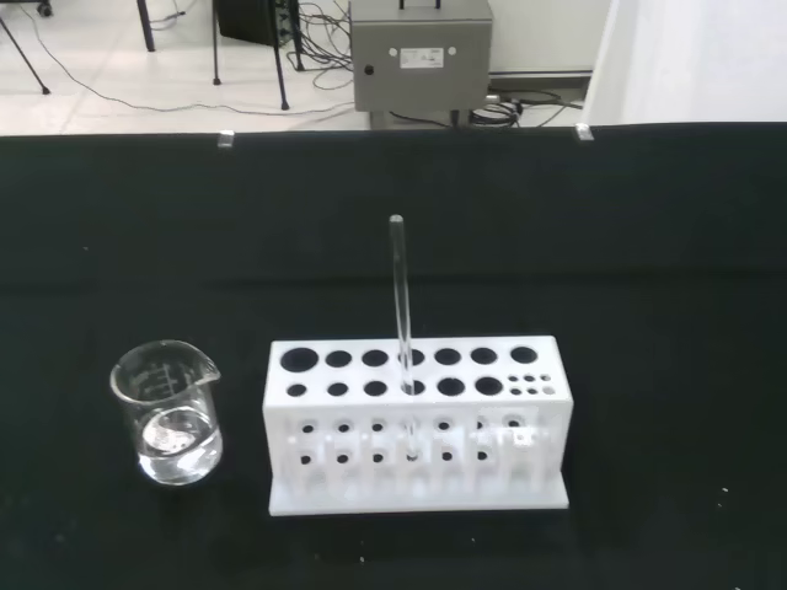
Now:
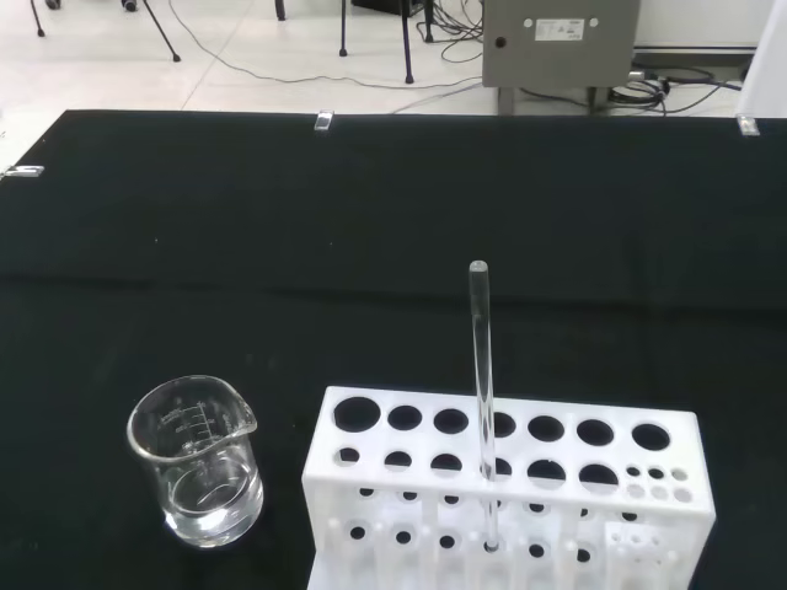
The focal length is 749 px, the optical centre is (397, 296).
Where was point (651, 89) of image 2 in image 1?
[506, 110]
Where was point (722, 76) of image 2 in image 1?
[567, 97]
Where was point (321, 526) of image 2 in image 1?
[278, 451]
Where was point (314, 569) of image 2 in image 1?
[273, 490]
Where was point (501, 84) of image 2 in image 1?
[372, 109]
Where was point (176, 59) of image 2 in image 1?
[45, 92]
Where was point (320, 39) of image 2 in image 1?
[192, 69]
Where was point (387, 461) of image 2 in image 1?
[329, 390]
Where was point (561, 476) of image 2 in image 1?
[462, 387]
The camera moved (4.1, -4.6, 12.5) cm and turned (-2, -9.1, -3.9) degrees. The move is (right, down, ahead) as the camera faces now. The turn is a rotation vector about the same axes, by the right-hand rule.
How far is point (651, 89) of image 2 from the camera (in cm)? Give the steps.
In image 1: (506, 110)
Lens distortion: small
Corrected for the turn = (506, 110) rotated by (2, 9.1, 3.9) degrees = (647, 87)
Shift in x = 647 - 651 = -4 px, too small to triangulate
Depth by eye: about 264.8 cm
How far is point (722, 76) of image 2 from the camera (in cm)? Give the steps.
In image 1: (567, 97)
Lens distortion: small
Corrected for the turn = (567, 97) rotated by (2, 9.1, 3.9) degrees = (716, 74)
Shift in x = 716 - 722 = -6 px, too small to triangulate
Depth by eye: about 268.3 cm
